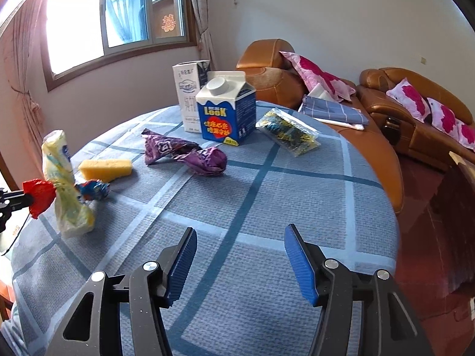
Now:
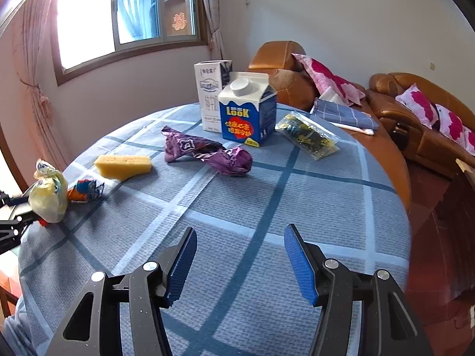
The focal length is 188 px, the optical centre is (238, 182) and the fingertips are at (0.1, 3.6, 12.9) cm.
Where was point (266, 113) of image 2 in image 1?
[244, 111]
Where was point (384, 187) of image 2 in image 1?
[369, 182]
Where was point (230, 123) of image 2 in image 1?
[209, 123]
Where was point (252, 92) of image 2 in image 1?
[228, 91]
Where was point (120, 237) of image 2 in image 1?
[100, 239]
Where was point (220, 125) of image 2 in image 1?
[199, 125]
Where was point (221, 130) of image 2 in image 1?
[200, 130]
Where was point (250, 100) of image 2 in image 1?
[226, 98]
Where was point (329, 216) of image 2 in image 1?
[306, 214]
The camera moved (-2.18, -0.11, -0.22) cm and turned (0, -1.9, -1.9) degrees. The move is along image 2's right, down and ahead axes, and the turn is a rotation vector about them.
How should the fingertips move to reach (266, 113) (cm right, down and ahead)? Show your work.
In image 1: (244, 111)
Lens distortion: too large to triangulate
Estimated depth ≈ 27.6 cm
Right of the camera ≈ 4.4 cm
Down from the camera ≈ -10.8 cm
From the fingertips = (right, down, depth) - fingertips = (4.4, -10.8, 27.6) - (0.1, 3.6, 12.9) = (4.3, -14.4, 14.7) cm
If I closed now, would that point be between the fingertips? no
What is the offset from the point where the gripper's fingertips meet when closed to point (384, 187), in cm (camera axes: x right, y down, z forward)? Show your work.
In image 1: (369, 182)
Lens distortion: too large to triangulate
Estimated depth ≈ 18.8 cm
Right of the camera ≈ 18.9 cm
Down from the camera ≈ 0.7 cm
From the fingertips = (right, down, depth) - fingertips = (18.9, 0.7, 18.8) - (0.1, 3.6, 12.9) = (18.8, -2.9, 5.9) cm
If I closed now, would that point be between the fingertips? no
